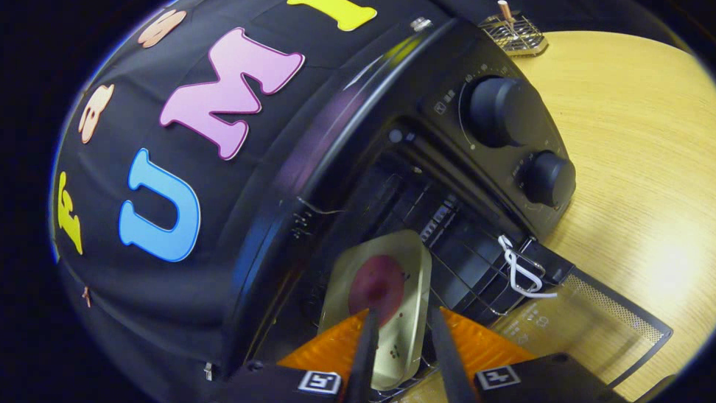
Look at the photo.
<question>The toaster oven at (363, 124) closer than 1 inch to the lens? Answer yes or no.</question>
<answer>no</answer>
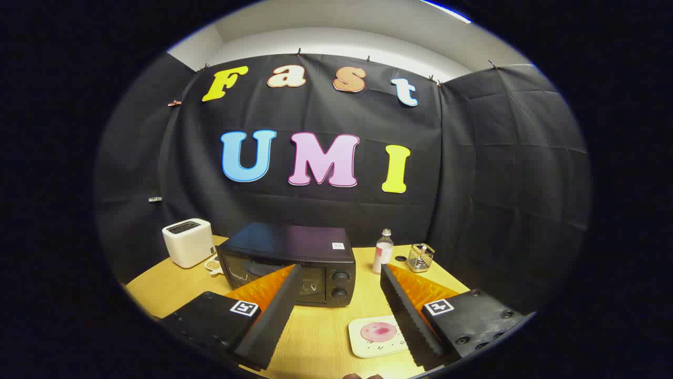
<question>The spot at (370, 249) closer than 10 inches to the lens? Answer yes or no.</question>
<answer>no</answer>
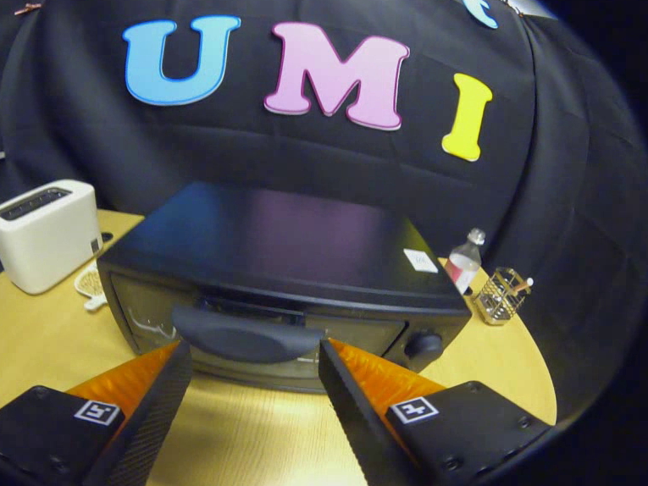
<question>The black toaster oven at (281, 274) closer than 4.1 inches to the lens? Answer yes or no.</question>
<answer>no</answer>
